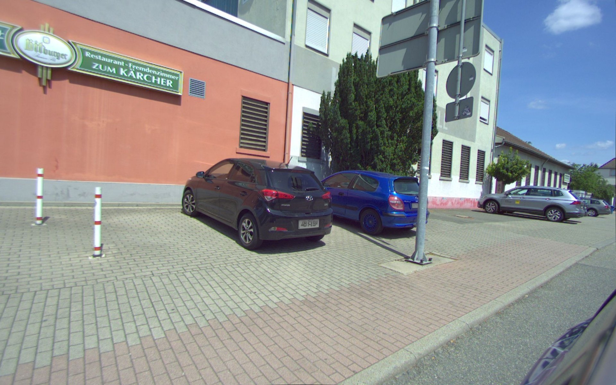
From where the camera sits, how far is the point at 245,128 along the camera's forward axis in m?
9.85

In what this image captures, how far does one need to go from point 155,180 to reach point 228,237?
11.1ft

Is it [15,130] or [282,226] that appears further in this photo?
[15,130]

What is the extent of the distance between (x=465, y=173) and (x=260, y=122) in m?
15.1

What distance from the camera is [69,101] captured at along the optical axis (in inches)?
272

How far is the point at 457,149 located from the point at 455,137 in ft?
2.42

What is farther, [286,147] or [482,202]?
[482,202]

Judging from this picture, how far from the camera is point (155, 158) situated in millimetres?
8105

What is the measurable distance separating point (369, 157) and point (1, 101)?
350 inches

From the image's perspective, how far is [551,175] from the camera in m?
32.8

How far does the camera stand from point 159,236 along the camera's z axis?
5.59 metres

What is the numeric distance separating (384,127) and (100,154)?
7.48 metres

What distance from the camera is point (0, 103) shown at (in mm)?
6230

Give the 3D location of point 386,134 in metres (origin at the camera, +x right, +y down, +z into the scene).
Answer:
(2.49, -1.58, 9.60)

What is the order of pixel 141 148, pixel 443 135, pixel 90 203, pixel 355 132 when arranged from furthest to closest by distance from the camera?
pixel 443 135 > pixel 355 132 > pixel 141 148 > pixel 90 203

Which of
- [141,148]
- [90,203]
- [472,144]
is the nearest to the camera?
[90,203]

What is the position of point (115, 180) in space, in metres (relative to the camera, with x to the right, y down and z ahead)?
(-4.46, -0.18, 7.56)

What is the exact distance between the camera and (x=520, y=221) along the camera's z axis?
1337 centimetres

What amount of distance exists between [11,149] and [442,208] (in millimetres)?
15996

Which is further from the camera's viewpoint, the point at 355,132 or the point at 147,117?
the point at 355,132

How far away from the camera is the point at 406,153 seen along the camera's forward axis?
10276 mm

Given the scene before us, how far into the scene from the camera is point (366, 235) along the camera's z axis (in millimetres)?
7352

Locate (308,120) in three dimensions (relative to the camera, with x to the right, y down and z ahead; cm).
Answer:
(18, -237, 1148)
